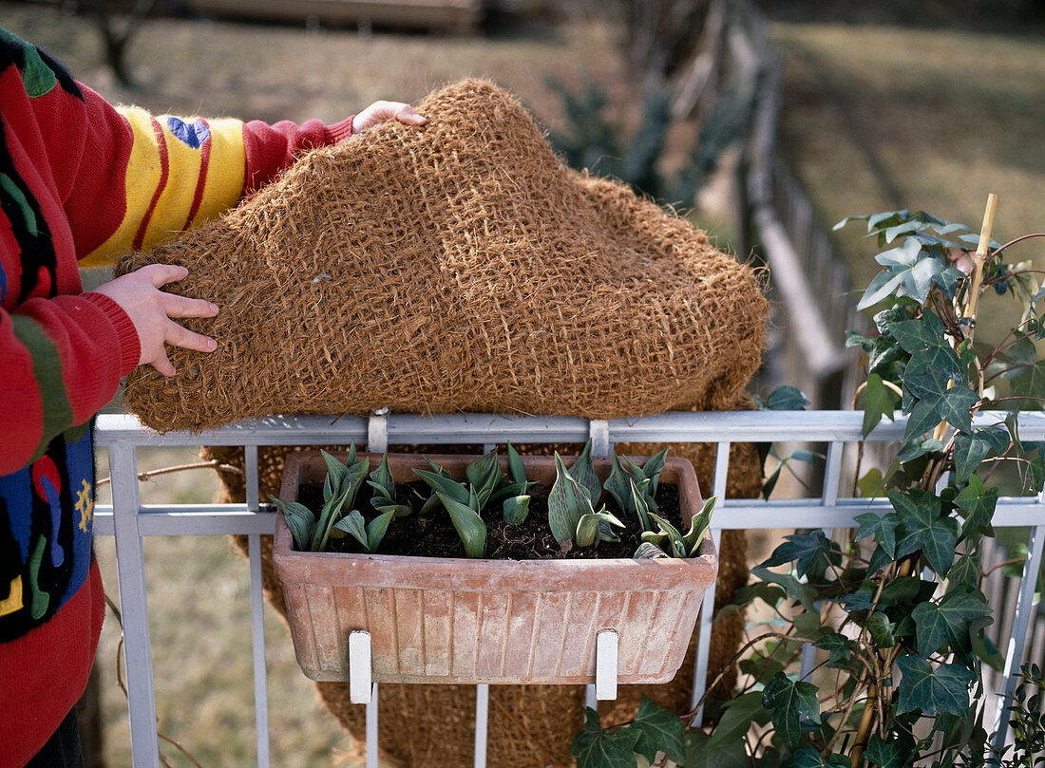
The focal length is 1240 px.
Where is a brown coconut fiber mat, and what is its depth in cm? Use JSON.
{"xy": [452, 283], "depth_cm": 140.1}
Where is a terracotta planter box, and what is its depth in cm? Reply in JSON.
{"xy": [489, 600], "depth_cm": 133.4}
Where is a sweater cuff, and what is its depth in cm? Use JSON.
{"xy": [121, 329], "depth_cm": 127.0}
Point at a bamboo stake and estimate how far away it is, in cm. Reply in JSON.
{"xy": [974, 284], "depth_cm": 152.6}
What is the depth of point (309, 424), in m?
1.508
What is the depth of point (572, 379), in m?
1.425
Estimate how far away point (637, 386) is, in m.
1.443
